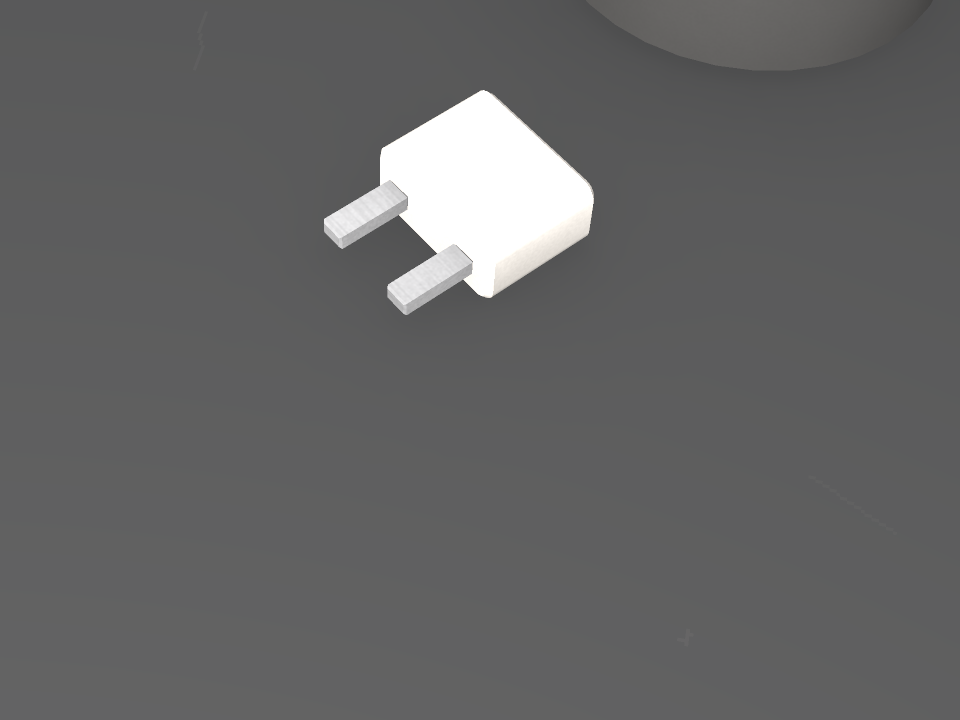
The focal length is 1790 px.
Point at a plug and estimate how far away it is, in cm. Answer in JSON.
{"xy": [472, 201], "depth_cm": 37.6}
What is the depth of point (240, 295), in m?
0.382
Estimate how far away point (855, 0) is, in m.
0.406
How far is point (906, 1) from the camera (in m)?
0.418
